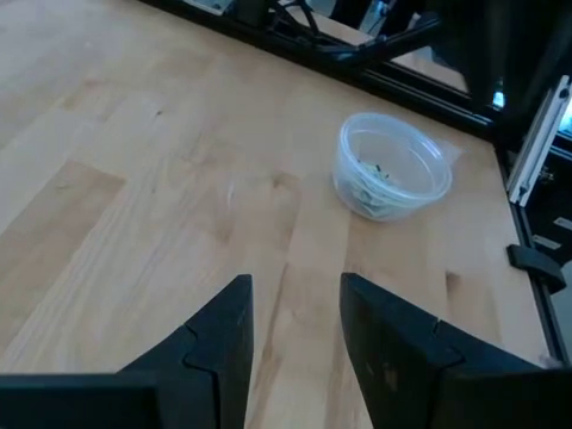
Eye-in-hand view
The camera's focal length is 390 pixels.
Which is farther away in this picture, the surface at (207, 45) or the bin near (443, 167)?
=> surface at (207, 45)
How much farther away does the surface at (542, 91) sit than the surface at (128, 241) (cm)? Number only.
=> 21.0
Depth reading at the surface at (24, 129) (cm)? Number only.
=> 29.6
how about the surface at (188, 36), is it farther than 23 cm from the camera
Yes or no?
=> yes
